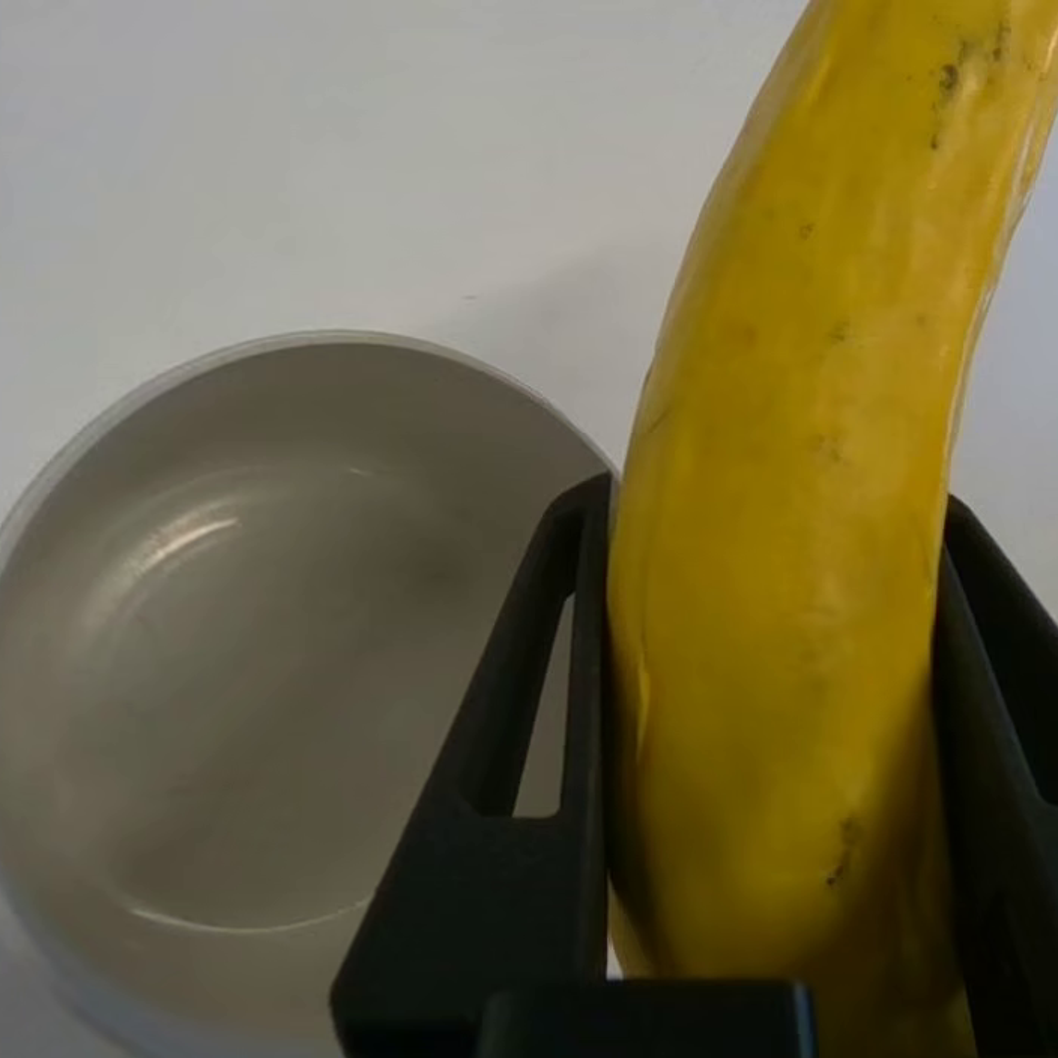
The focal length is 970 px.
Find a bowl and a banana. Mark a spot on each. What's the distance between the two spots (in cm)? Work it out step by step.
Bowl: at (38, 495), depth ≈ 12.9 cm
Banana: at (818, 495), depth ≈ 8.1 cm
Difference across the image ≈ 9.7 cm
Depth difference = 12.9 − 8.1 = 4.8 cm
Total distance = √(difference across the image² + depth difference²) = √(9.7² + 4.8²) = 10.8 cm
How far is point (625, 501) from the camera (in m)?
0.091
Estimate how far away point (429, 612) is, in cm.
21.2
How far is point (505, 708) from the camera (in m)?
0.089
